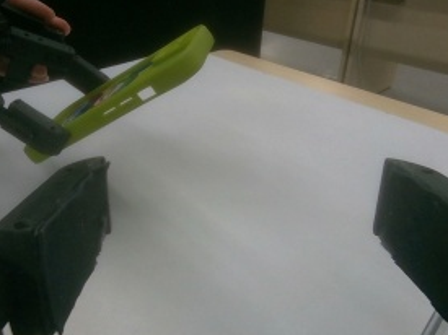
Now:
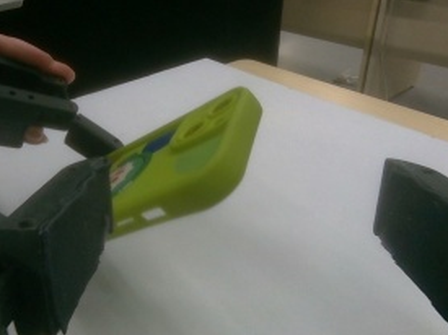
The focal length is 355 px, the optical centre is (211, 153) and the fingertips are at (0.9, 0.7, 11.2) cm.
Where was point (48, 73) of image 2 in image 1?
[50, 25]
